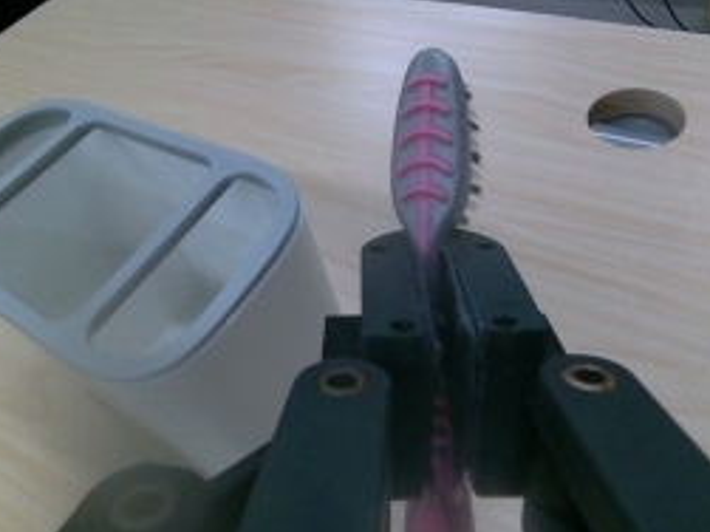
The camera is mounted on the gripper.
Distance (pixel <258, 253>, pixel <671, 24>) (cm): 153.1
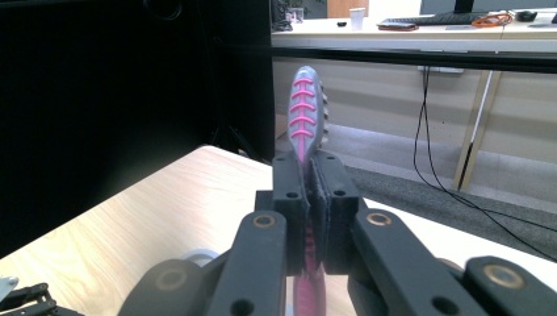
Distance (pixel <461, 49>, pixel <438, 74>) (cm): 15.1
